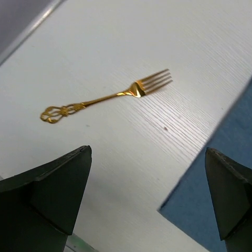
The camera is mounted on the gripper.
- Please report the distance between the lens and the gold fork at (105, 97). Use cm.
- Roughly 31.7 cm
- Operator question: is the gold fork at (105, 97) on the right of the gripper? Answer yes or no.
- No
